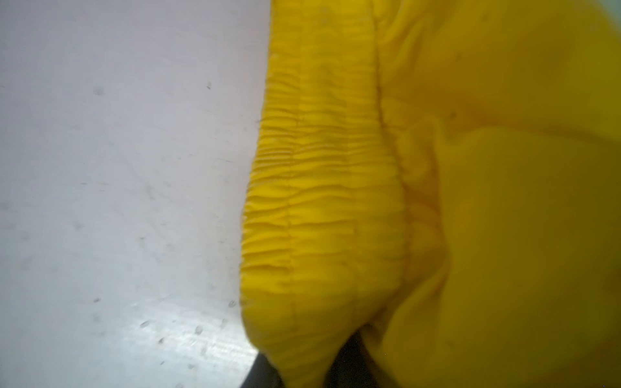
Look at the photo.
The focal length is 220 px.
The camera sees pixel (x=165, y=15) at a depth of 5 inches.
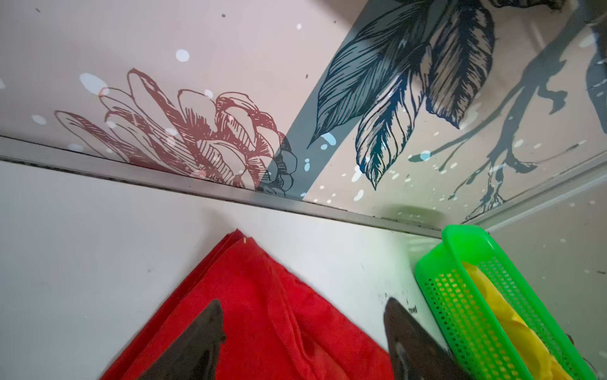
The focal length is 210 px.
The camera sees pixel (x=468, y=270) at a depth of 15 inches.
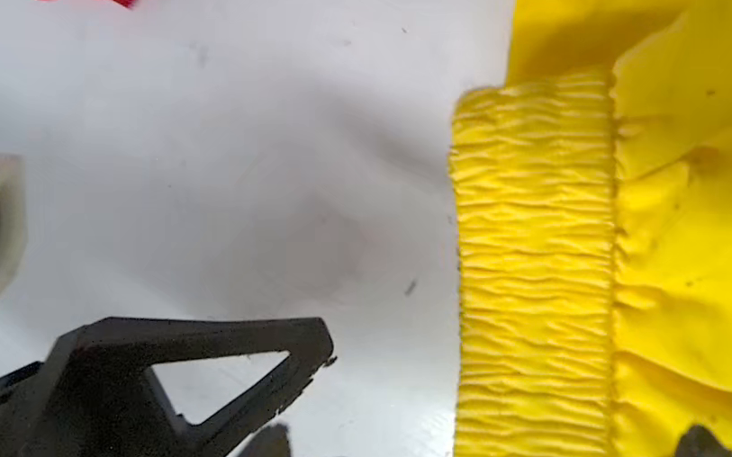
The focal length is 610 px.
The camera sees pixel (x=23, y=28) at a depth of 16 inches.
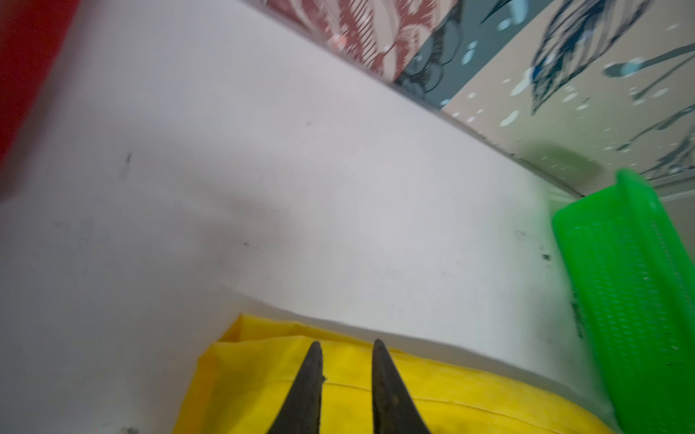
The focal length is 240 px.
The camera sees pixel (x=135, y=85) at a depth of 5 inches.
